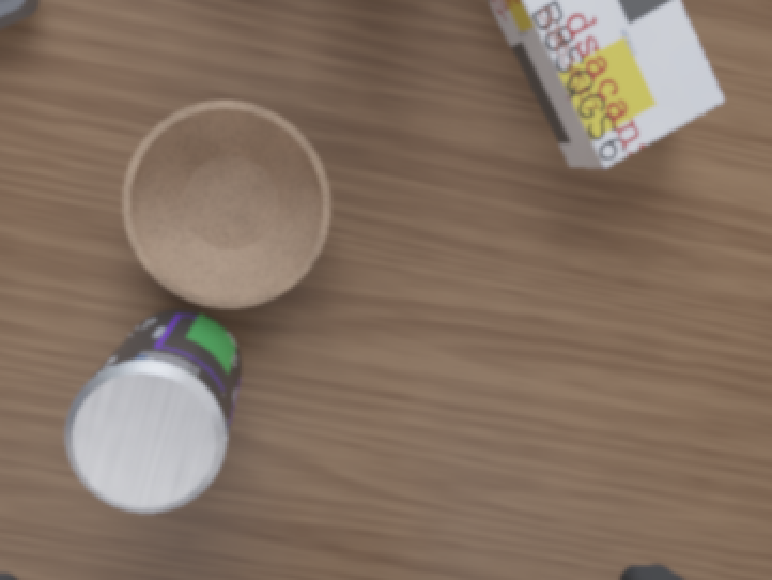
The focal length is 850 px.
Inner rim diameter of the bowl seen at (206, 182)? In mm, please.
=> Around 95 mm
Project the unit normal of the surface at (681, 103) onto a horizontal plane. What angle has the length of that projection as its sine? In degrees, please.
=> Around 0 degrees
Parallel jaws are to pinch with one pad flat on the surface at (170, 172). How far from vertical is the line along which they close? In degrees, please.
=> Around 43 degrees
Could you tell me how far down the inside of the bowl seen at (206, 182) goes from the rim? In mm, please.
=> Around 27 mm
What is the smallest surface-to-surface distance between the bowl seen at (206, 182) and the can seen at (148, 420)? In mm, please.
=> Around 10 mm
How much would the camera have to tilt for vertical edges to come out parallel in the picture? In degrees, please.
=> Around 79 degrees
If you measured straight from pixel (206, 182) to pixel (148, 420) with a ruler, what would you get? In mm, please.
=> Around 148 mm
